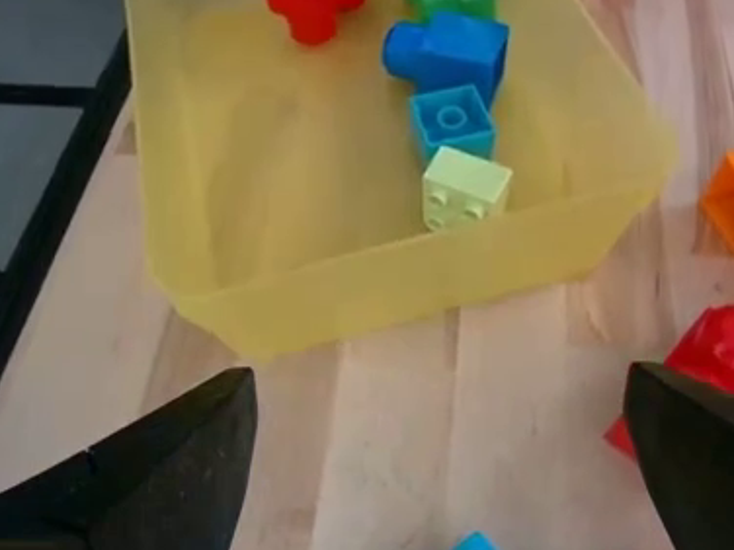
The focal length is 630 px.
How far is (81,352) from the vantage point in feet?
0.89

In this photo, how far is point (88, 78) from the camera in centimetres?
181.1

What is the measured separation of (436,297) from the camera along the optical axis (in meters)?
0.25

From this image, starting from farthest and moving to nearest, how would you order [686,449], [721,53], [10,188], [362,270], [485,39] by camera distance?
[10,188], [721,53], [485,39], [362,270], [686,449]

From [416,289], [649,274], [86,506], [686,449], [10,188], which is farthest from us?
[10,188]

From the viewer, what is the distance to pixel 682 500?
0.287 ft

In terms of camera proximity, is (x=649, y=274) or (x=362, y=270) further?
(x=649, y=274)

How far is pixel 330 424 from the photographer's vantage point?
244mm

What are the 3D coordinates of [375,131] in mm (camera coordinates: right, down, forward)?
(5, -72, 323)

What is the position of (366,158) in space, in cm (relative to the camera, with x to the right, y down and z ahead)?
(0.0, -5.7, 31.4)

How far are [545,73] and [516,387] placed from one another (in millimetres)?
157

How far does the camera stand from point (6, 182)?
1623 millimetres

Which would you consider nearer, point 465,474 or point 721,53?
point 465,474

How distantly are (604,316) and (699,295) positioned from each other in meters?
0.04

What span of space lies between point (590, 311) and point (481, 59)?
127mm

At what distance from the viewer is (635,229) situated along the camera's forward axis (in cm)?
27.8

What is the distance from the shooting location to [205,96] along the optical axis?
34.8 centimetres

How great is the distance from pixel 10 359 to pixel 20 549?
0.26 meters

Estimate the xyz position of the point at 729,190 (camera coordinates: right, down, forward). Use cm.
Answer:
(15.2, -3.6, 26.0)

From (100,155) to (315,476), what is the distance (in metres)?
0.21

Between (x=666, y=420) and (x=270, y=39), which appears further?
(x=270, y=39)

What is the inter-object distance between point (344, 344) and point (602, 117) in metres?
0.14

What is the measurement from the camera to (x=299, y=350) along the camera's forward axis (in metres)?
0.26
